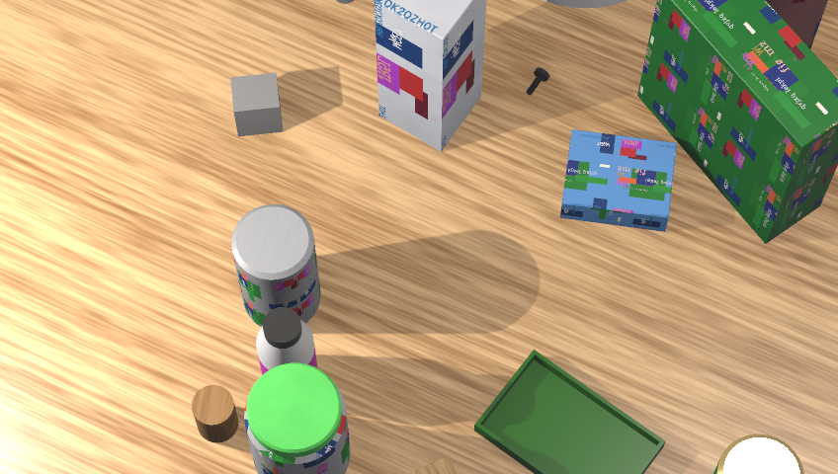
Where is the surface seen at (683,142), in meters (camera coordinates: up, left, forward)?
(0.083, -0.231, 1.770)

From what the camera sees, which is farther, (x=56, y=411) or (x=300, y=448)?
(x=56, y=411)

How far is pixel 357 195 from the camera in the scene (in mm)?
1761

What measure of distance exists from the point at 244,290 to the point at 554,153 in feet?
1.024

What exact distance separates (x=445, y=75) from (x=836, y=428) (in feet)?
1.429

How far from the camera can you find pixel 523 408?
167.8cm

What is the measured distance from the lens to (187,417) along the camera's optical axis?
5.507ft

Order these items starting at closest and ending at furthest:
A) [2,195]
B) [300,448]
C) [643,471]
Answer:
[300,448], [643,471], [2,195]

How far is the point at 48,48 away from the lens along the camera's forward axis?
1821 mm

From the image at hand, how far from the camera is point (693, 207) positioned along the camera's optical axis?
175.6 centimetres

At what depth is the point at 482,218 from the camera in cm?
175.2

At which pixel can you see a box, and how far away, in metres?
(619,180), 1.733 metres

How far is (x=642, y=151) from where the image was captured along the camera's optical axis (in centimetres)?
174.4

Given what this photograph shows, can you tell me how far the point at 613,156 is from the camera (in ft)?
5.716

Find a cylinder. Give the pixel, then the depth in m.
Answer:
(214, 413), 1.631 m

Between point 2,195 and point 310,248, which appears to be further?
point 2,195

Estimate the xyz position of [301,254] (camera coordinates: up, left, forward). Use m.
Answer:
(-0.014, 0.093, 1.605)

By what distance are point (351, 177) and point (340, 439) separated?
28.9 centimetres

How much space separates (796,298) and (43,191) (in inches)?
25.83
